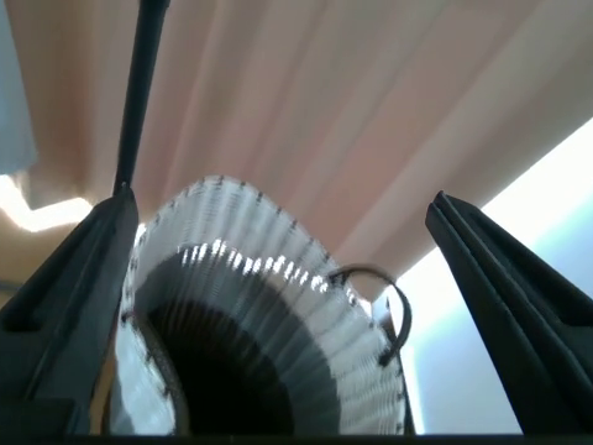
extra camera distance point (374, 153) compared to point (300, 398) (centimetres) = 13
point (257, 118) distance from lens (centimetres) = 74
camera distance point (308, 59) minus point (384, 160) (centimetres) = -16
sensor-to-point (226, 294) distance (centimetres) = 74
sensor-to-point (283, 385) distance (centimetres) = 71
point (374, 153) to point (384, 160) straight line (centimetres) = 3
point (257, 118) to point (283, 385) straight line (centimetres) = 49
